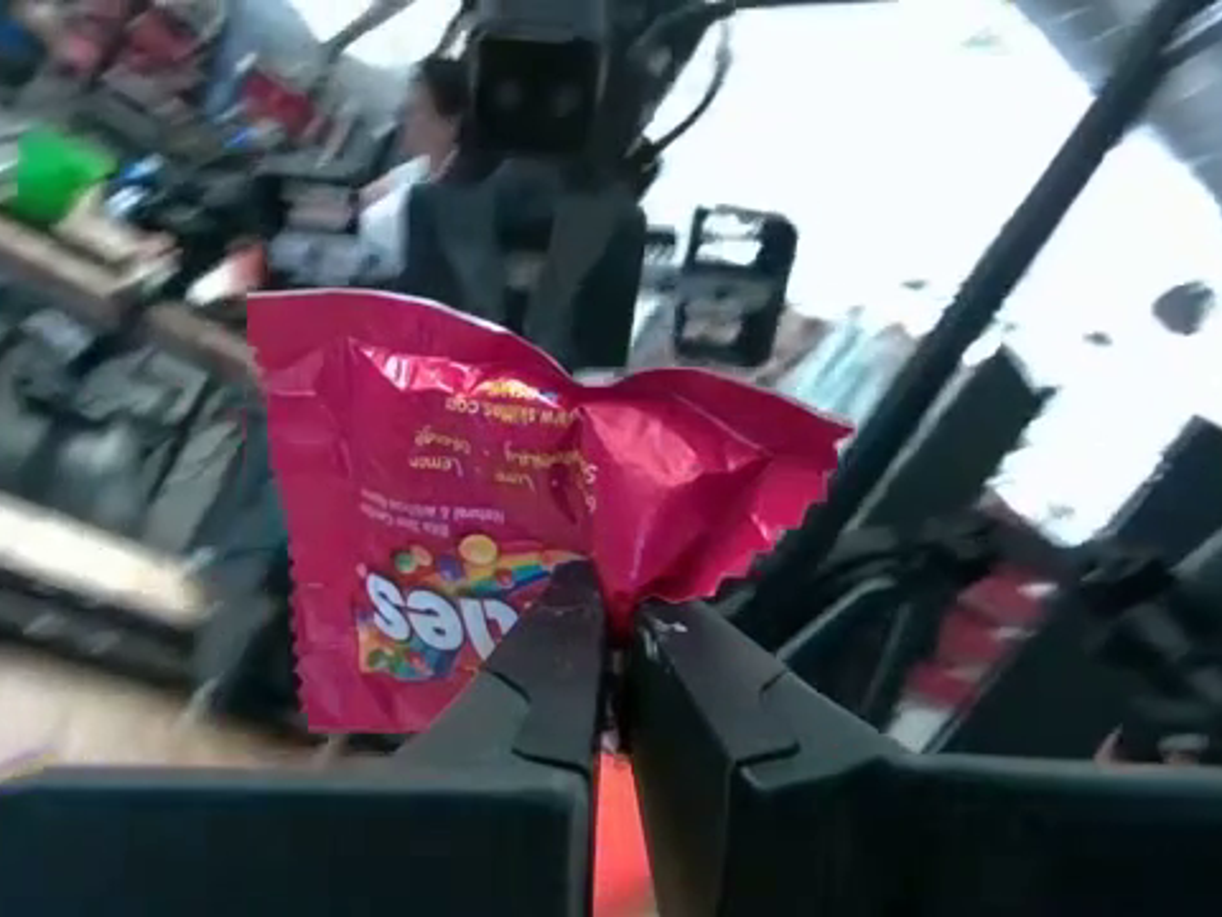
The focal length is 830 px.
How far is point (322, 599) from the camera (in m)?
0.129
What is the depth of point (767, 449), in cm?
10.5
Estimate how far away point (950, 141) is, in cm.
375.0
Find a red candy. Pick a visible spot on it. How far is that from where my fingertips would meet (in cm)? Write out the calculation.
Where the fingertips would meet: at (613, 610), depth ≈ 11.0 cm
Red candy: at (472, 469), depth ≈ 11.6 cm
Forward = object depth - fingertip depth = 11.6 - 11.0 = 0.6 cm
Right of the fingertips ≈ -1.9 cm
Down from the fingertips ≈ -1.8 cm
Distance = √(forward² + right² + down²) = √(0.6² + (-1.9)² + (-1.8)²) = 2.7 cm
